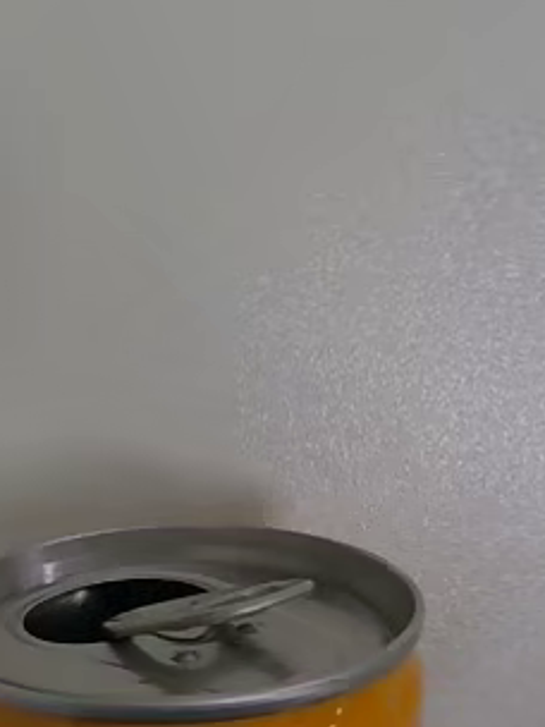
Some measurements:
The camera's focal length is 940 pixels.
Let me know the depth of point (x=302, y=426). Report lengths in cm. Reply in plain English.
13.2 cm or so.
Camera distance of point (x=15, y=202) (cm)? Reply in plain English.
It's roughly 13.1 cm from the lens.
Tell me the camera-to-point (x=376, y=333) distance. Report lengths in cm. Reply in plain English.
That's 13.3 cm.
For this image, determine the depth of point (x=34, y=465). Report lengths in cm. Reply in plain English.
It's roughly 13.1 cm from the lens.
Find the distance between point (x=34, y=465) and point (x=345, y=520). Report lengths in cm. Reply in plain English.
About 4.5 cm apart.
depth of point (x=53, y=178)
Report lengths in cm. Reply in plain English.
It's roughly 13.1 cm from the lens.
